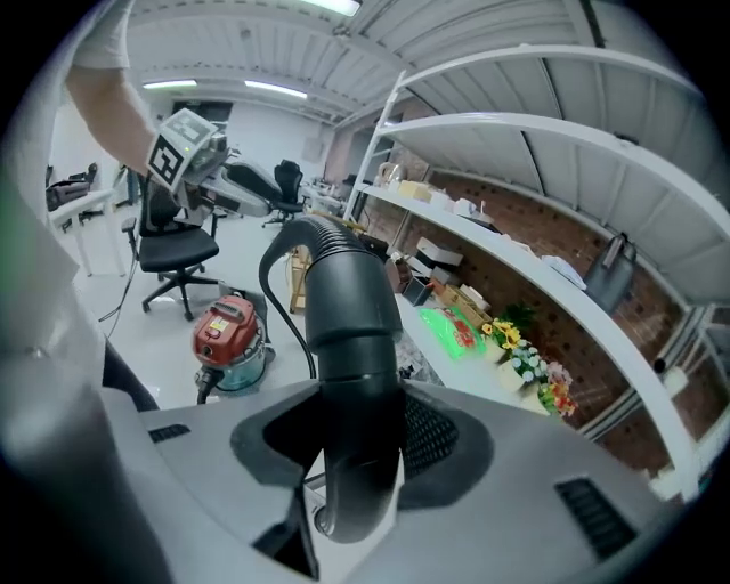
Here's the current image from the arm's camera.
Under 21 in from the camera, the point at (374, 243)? nope
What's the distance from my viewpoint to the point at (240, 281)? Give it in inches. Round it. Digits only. 51
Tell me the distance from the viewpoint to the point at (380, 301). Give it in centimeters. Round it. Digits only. 10
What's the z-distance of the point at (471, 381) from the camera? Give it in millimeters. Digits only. 515
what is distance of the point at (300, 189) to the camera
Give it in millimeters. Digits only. 2675
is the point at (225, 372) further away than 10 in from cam yep
